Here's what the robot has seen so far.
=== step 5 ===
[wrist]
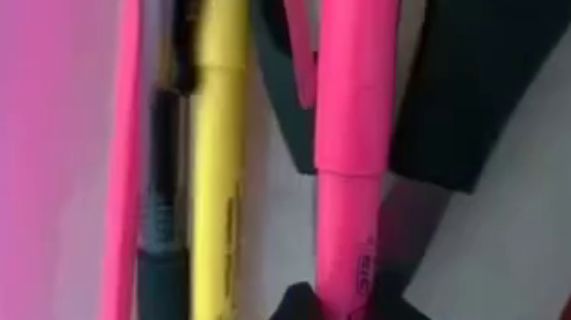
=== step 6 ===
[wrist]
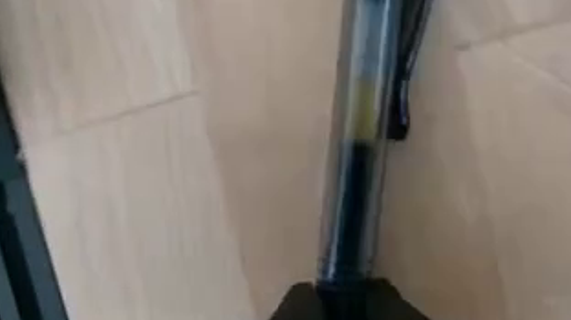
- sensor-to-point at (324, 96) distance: 105 mm
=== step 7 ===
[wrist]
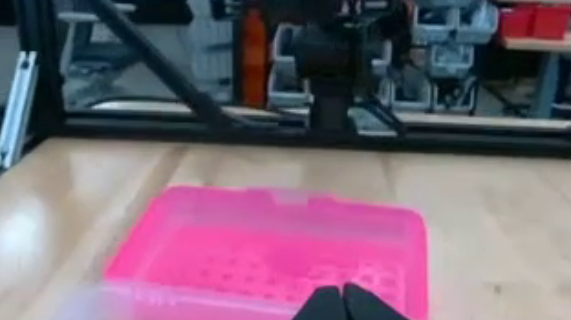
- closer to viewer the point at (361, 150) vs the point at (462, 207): The point at (462, 207)
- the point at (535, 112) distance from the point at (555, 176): 2009 mm
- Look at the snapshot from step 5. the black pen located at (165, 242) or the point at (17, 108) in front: The black pen located at (165, 242)
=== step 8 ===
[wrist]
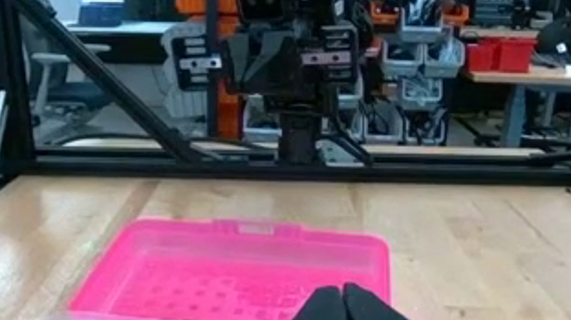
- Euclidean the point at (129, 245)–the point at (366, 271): 198 mm
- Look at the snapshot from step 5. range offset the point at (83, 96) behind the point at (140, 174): 22 mm
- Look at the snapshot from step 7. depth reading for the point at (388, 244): 467 mm
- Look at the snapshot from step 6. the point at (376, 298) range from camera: 97 mm
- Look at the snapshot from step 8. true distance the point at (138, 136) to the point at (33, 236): 328 mm
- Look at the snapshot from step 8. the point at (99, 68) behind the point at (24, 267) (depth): 215 mm
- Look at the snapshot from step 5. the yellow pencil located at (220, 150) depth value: 110 mm
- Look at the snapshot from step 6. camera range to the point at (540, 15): 92 mm
